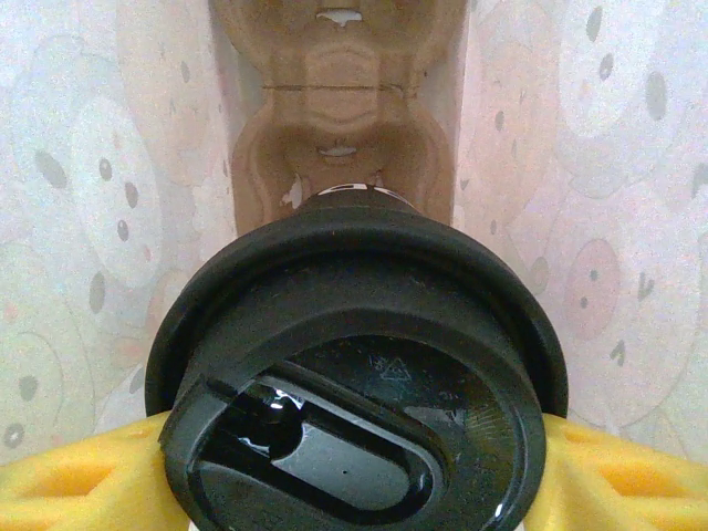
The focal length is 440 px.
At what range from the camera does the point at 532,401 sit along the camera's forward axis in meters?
0.07

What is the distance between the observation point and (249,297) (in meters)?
0.08

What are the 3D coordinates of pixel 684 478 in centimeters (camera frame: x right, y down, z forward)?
(5.0, 3.2, 6.6)

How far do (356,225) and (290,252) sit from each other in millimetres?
13

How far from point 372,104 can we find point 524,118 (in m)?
0.09

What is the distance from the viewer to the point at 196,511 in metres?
0.08

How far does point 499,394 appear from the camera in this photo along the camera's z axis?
72 millimetres

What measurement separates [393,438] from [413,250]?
33mm

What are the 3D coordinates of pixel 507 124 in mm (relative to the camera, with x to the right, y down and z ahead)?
(56, -53, 159)

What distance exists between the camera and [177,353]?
0.09 m

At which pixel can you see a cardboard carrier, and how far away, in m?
(336, 122), 0.218 m

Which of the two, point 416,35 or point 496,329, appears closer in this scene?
point 496,329

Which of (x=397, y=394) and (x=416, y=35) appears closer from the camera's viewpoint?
(x=397, y=394)

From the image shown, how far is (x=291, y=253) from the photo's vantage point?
7.9cm

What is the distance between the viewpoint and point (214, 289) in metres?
0.08

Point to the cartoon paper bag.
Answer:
(89, 167)

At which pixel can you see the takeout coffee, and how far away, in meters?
(354, 375), 0.073 meters

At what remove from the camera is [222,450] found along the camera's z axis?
0.243 feet
